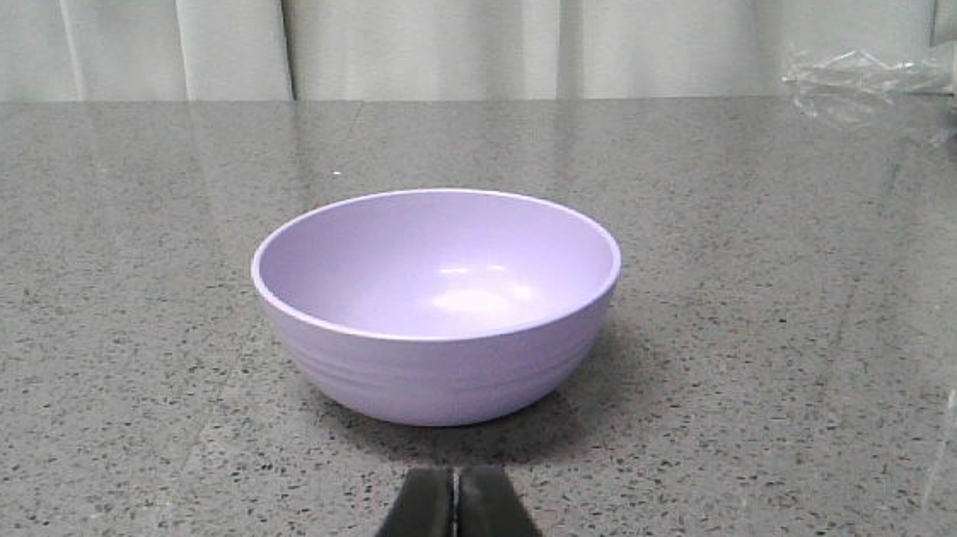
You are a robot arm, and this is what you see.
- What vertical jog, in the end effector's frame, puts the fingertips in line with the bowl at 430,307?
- For the arm to point straight at the bowl at 430,307, its up/down shift in the gripper frame is 2.1in down.
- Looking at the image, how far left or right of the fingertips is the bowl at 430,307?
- 0.3in to the left to line up with the bowl at 430,307.
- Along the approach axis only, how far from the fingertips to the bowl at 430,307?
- 9.5in forward.
